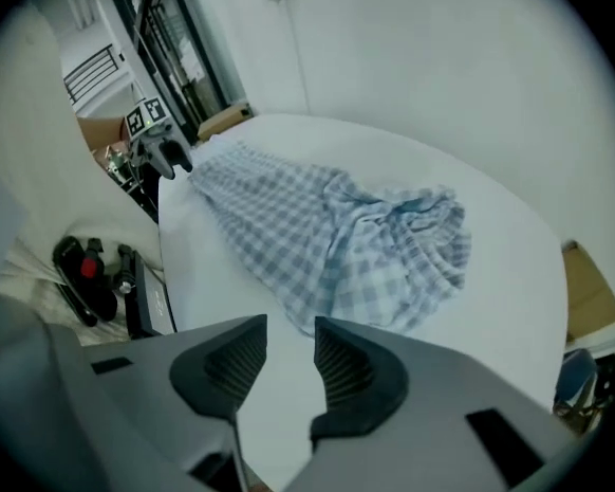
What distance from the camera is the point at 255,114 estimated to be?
2.255 feet

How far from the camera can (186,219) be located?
27.7cm

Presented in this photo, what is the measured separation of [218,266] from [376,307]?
0.203m

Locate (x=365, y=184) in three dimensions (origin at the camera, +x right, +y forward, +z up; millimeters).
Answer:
(94, 242, 98)

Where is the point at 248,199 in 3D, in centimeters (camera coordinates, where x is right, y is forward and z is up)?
(-10.3, 26.4, 8.3)

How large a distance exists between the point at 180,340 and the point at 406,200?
0.278 m

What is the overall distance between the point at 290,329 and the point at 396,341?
0.355 feet

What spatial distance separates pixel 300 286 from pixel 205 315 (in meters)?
0.125

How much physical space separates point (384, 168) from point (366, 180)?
53mm

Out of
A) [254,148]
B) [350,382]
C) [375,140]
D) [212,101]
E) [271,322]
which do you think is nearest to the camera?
[350,382]

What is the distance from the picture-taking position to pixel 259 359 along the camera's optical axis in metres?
0.100

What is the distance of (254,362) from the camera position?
9.4 cm

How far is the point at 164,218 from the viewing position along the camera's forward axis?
301 mm

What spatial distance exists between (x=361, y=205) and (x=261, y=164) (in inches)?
9.73

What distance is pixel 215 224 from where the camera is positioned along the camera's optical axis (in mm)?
249

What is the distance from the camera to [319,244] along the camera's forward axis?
19.5 centimetres

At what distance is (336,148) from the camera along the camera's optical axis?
0.318 meters

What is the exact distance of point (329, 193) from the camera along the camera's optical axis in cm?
24.1

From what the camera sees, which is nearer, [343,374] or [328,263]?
[343,374]

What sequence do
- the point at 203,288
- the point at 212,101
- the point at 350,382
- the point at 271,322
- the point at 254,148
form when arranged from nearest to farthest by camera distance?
the point at 350,382 < the point at 271,322 < the point at 203,288 < the point at 254,148 < the point at 212,101

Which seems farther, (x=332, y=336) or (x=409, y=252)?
(x=409, y=252)

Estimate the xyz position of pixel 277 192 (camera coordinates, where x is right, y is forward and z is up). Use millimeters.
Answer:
(-51, 262, 93)

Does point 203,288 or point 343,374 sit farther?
point 203,288
